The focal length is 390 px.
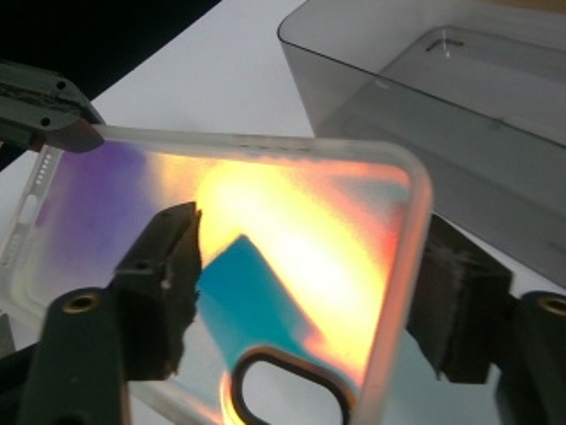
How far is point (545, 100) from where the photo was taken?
279 millimetres

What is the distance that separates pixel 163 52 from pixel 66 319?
0.517m

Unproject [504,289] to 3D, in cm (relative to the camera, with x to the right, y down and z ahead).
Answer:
(3.9, 1.3, 7.0)

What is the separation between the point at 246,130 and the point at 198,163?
256 millimetres

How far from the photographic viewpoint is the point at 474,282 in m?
0.068

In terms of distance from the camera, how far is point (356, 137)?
26.2 centimetres

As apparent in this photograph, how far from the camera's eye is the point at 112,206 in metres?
0.126

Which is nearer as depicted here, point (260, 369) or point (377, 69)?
point (260, 369)

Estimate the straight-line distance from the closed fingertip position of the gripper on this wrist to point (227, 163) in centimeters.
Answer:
2.6

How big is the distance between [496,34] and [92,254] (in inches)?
13.88

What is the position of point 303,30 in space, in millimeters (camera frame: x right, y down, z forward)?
(14, -126, 267)

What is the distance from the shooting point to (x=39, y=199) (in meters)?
0.144

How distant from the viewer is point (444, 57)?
33.3cm

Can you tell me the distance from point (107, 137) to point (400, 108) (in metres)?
0.143

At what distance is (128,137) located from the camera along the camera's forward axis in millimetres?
130

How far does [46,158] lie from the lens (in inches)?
5.62

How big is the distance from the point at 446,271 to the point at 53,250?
129 mm

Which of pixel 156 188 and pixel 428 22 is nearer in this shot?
pixel 156 188

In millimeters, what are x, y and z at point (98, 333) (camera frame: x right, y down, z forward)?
(-30, 20, 60)

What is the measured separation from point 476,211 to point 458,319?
0.166 m

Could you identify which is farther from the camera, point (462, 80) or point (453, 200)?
point (462, 80)

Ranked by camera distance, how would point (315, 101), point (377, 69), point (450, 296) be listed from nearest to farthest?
point (450, 296)
point (315, 101)
point (377, 69)

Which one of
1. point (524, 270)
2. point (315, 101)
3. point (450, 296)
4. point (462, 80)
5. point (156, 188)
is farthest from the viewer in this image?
point (462, 80)

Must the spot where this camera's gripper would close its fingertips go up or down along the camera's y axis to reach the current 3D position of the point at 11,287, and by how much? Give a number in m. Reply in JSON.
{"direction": "down", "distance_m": 0.022}

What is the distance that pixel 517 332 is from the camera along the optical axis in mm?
66

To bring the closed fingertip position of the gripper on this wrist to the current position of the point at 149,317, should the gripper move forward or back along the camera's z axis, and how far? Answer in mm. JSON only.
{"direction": "back", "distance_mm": 41}

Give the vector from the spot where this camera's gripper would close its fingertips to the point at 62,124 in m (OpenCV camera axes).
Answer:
(-0.074, -0.036, 0.011)
